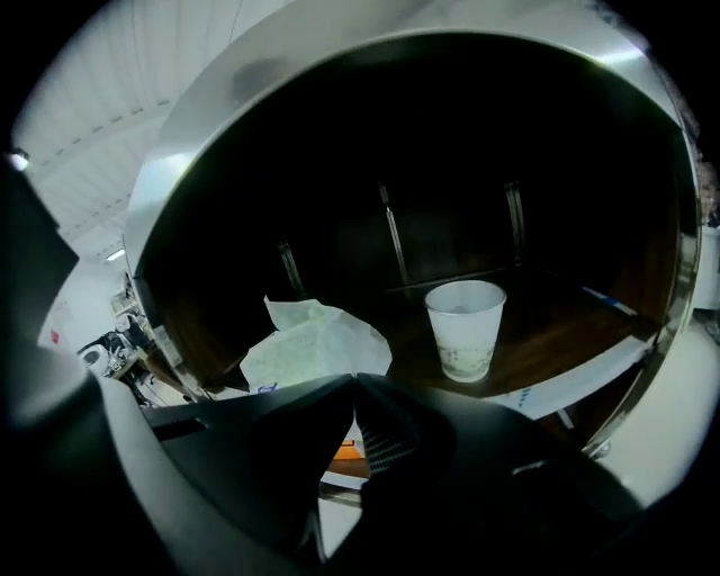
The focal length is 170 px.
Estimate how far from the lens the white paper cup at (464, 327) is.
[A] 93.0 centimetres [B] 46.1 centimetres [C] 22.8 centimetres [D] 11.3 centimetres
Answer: D
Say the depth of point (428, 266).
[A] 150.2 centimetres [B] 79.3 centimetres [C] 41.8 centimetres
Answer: C
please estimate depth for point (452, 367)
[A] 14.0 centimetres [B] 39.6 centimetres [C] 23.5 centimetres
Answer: A
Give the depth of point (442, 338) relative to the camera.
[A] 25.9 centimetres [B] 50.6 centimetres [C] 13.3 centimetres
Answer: C
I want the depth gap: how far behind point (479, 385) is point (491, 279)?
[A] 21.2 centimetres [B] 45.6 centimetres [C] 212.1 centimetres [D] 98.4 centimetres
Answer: A
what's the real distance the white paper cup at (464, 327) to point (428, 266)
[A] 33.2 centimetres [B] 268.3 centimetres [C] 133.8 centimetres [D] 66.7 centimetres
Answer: A
